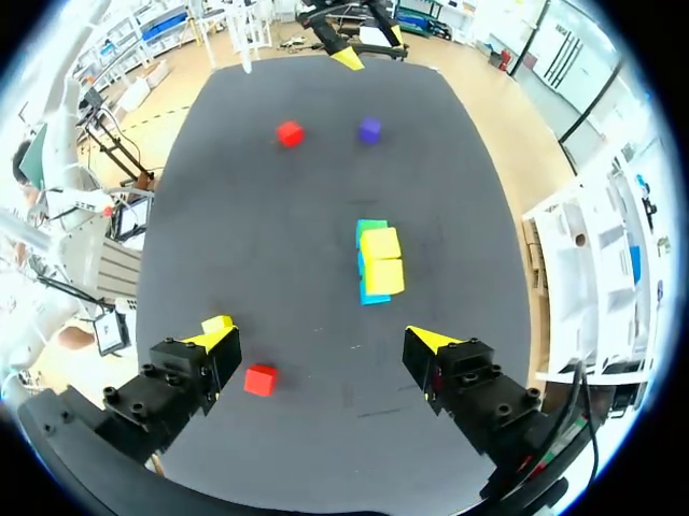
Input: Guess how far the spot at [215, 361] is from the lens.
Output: Around 7.8 cm.
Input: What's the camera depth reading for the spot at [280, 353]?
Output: 26.5 cm.
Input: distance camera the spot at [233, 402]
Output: Around 24.0 cm.
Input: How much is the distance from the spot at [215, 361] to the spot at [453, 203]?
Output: It's about 38.3 cm.
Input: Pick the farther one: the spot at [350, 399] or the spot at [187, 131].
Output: The spot at [187, 131] is further.
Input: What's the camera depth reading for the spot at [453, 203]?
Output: 33.5 cm from the camera.
